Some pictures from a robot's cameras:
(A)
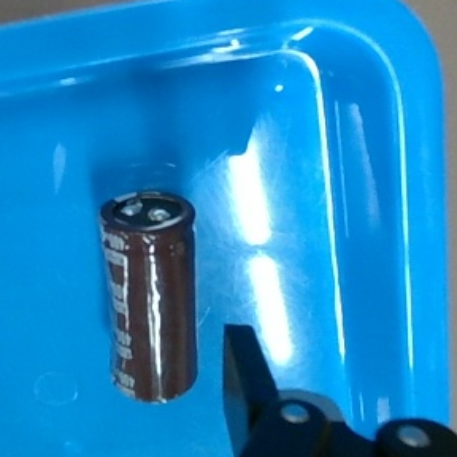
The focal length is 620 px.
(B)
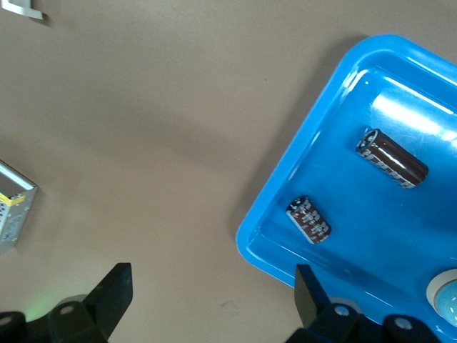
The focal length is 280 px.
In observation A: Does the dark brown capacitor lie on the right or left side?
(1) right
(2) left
2
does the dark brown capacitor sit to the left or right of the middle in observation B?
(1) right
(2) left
1
